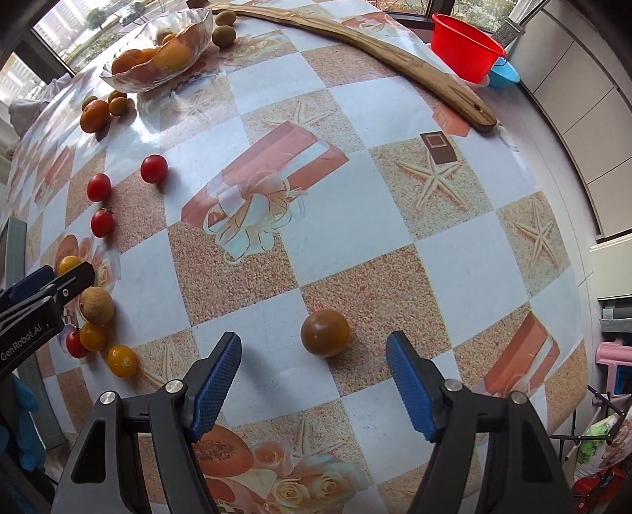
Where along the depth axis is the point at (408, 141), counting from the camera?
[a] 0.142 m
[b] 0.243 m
[a] 0.142 m
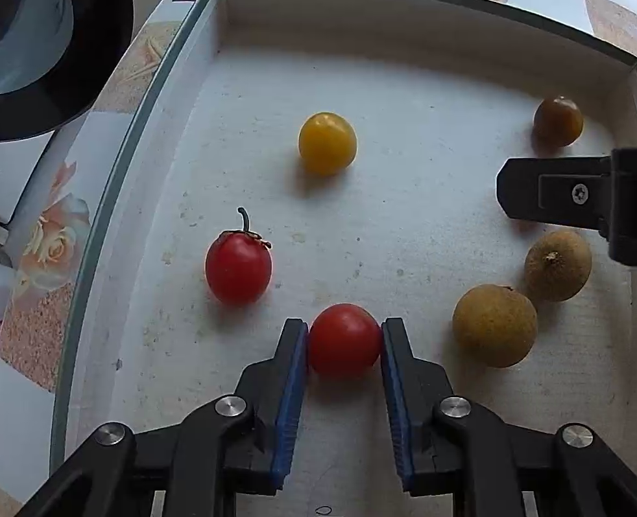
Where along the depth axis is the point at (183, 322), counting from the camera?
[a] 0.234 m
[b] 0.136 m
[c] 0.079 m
[b] 0.136 m
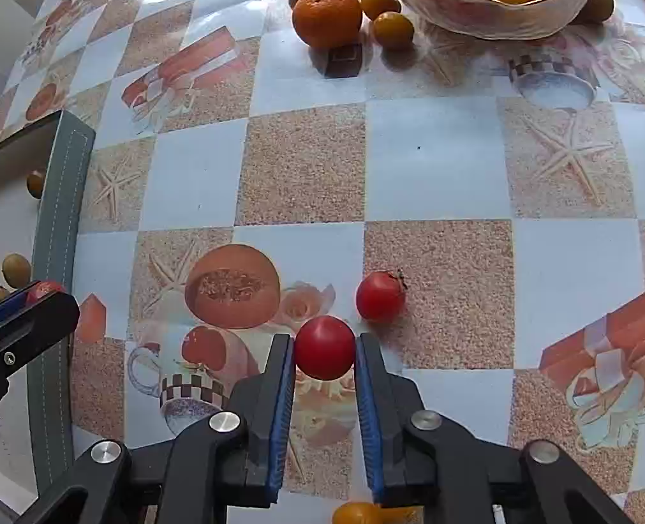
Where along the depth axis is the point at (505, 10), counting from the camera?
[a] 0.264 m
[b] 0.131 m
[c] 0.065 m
[b] 0.131 m
